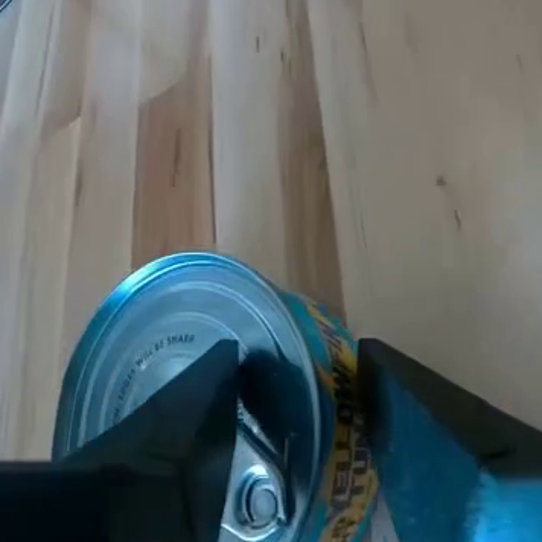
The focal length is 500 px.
[INFO] gripper approach distance the tin @ (162, 332): 1.5cm.
[INFO] the tin @ (162, 332) horizontal side vs hand: Left.
